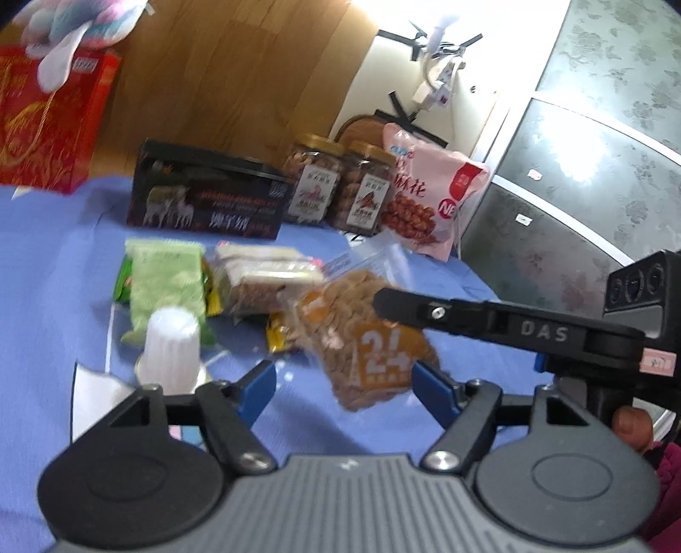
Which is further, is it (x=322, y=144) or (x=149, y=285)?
(x=322, y=144)

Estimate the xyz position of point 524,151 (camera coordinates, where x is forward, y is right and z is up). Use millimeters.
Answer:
(644, 435, 348)

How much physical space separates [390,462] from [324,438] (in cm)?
13.7

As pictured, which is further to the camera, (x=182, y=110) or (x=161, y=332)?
(x=182, y=110)

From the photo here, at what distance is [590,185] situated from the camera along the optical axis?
0.515 metres

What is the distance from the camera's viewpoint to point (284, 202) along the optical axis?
390mm

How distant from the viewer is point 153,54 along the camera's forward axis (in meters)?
0.310

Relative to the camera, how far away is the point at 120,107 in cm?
33.6

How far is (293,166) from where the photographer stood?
0.478 metres

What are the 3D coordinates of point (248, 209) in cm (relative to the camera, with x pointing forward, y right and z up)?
(36.4, -12.2, 10.1)

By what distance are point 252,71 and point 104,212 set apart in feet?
1.068

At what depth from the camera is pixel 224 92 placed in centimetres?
41.2

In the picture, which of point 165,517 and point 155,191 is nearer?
point 165,517

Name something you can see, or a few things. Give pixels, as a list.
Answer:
- clear seed packet [366, 340]

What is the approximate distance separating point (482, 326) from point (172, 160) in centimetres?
32.7

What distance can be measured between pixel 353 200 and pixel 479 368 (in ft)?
1.142

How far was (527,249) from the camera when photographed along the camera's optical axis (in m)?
0.649

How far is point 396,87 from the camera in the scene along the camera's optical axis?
549 millimetres
